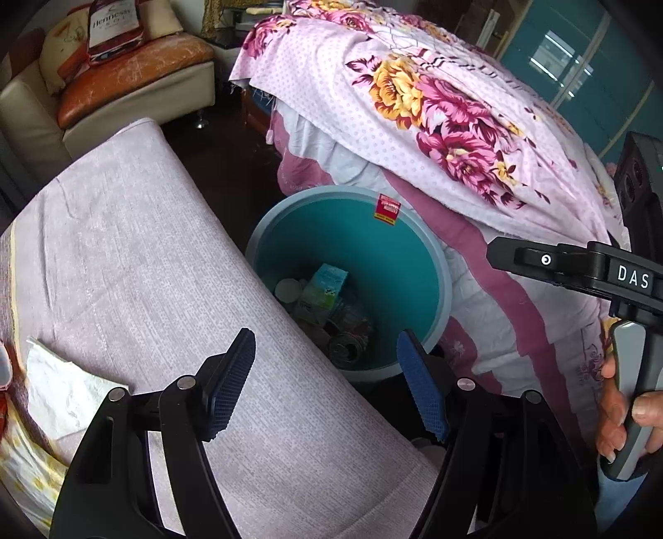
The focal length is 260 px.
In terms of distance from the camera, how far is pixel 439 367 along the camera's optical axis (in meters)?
0.084

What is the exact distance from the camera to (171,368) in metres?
0.139

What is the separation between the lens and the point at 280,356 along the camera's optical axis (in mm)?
158

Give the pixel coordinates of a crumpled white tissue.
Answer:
(62, 386)

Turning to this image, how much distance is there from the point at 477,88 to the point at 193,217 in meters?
0.456

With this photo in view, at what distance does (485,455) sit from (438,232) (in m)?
0.360

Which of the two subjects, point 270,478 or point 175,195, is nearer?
point 270,478

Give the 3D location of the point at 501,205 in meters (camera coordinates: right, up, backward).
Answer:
(0.216, 0.078, -0.250)

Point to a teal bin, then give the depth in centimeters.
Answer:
[431,265], 29.9 centimeters

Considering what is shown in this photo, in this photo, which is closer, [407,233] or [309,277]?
[407,233]

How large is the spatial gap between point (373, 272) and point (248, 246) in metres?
0.236

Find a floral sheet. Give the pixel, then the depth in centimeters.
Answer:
[435, 104], 26.5 centimeters

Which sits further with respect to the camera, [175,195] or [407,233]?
[407,233]

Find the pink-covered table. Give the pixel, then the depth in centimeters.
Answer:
[124, 257], 16.1 centimeters

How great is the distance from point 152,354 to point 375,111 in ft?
1.262

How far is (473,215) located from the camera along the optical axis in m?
0.274

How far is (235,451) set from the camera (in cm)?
12.5

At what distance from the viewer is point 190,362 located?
0.474 ft

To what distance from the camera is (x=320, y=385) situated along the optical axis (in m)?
0.155

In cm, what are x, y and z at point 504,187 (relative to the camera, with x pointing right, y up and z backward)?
(21.5, 9.8, -23.7)

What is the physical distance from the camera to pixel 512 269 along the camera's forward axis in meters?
0.115

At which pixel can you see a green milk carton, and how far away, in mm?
(325, 288), 391 mm
